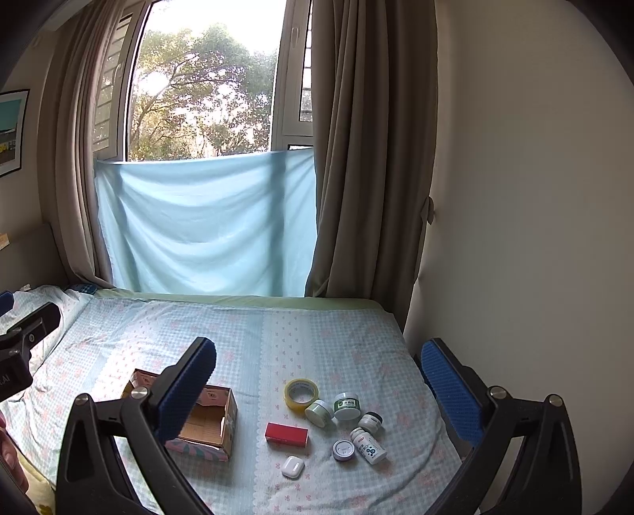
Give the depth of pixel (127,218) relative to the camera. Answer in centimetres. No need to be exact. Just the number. 99
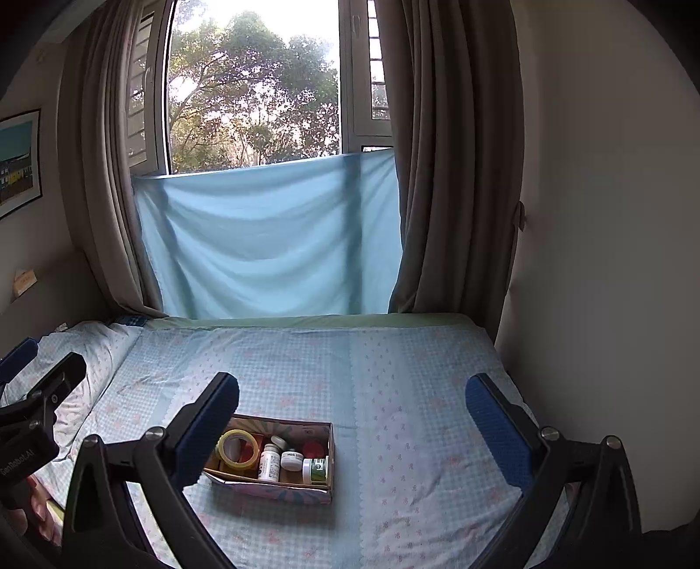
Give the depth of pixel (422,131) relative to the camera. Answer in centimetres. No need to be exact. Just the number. 73
